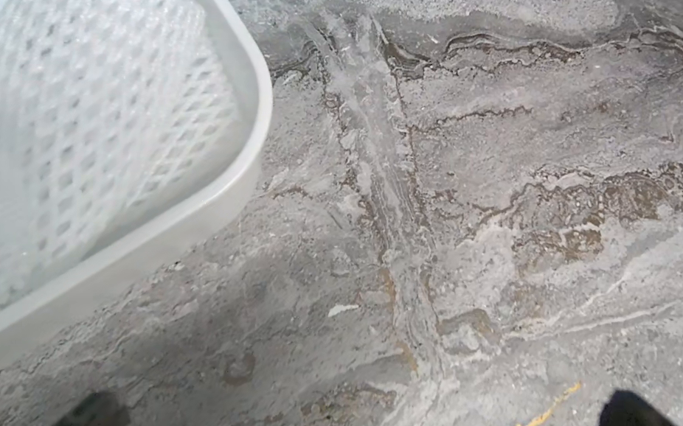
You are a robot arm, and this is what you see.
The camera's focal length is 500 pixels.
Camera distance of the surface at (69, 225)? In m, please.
0.198

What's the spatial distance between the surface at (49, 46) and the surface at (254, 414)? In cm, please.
16.4

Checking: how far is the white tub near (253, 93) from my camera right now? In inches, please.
8.0

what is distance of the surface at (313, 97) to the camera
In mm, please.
275

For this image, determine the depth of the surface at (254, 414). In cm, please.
22.6

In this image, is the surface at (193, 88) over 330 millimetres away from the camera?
no

